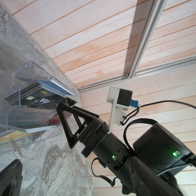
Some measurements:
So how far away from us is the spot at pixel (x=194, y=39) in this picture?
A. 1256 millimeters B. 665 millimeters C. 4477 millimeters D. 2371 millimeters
B. 665 millimeters
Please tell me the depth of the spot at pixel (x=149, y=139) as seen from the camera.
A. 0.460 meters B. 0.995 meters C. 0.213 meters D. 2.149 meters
C. 0.213 meters
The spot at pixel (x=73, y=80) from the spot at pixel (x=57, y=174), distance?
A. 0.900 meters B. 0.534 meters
B. 0.534 meters
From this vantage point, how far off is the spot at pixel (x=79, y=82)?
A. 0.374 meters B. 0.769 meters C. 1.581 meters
B. 0.769 meters
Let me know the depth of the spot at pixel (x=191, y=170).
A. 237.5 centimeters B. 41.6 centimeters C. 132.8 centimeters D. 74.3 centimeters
D. 74.3 centimeters
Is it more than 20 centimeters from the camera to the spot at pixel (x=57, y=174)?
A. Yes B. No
A. Yes
